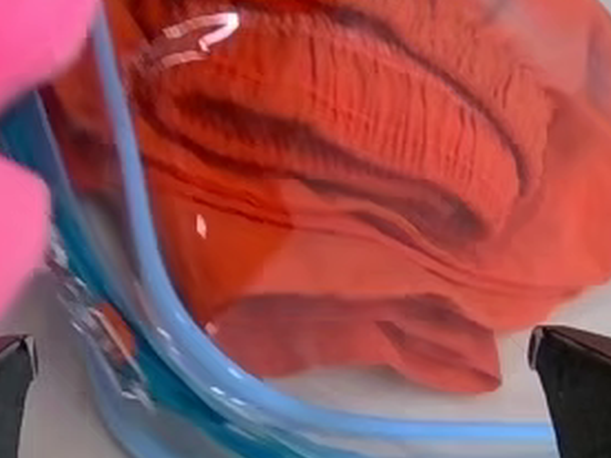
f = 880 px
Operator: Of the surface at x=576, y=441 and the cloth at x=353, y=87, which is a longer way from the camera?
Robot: cloth at x=353, y=87
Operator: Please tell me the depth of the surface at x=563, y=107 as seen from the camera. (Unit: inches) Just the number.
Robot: 8.6
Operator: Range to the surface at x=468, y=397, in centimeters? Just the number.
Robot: 18.5
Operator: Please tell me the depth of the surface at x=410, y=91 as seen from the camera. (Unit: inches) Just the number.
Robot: 7.3
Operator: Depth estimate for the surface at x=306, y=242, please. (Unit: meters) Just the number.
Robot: 0.164
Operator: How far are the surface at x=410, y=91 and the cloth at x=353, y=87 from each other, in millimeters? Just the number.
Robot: 15
